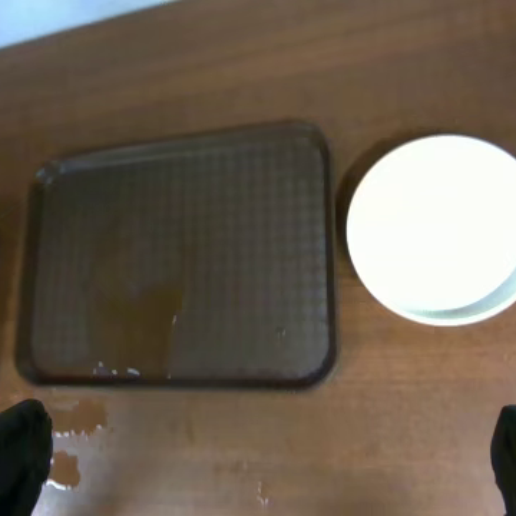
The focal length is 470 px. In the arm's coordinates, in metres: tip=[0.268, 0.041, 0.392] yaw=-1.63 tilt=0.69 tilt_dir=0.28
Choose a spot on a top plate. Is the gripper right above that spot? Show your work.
Top plate: at (446, 227)
Going straight down, the gripper lands at: (375, 371)
Error right in the image ≈ 0.077 m
Error up in the image ≈ 0.145 m
Image right, in the arm's axes = (cos(yaw), sin(yaw)) = (cos(-1.63), sin(-1.63)) = (-0.059, -0.998)
Image up, in the arm's axes = (-sin(yaw), cos(yaw)) = (0.998, -0.059)
Move = error right * image right + error up * image up = 0.077 * (-0.059, -0.998) + 0.145 * (0.998, -0.059) = (0.140, -0.085) m
Target = tip + move = (0.268, 0.041) + (0.140, -0.085) = (0.408, -0.044) m
Length of the move = sqrt(0.140^2 + (-0.085)^2) = 0.164 m
Lined up (within 0.02 m)? 0.164 >= 0.02, so no
